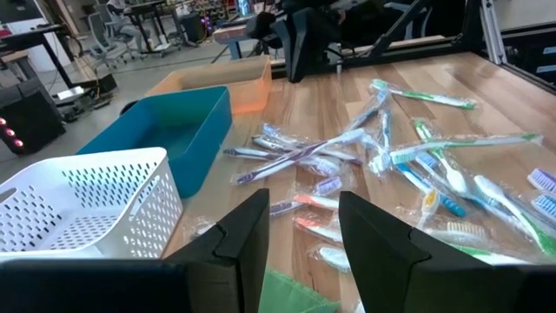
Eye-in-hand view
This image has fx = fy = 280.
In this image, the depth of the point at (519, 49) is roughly 65.5 cm.
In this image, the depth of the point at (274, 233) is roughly 30.7 cm.
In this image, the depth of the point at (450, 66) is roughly 61.1 cm.
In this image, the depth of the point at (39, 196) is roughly 35.2 cm.
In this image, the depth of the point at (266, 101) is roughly 60.9 cm.
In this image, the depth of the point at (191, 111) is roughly 57.3 cm.
